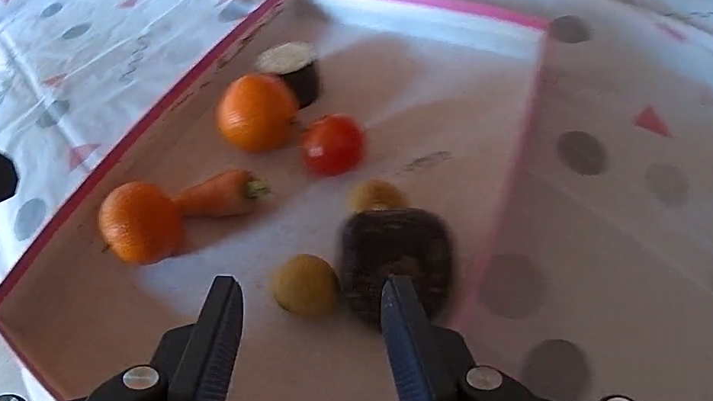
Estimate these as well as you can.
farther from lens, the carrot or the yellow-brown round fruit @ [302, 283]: The carrot
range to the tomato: 222 mm
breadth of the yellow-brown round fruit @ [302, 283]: 27 mm
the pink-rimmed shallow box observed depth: 273 mm
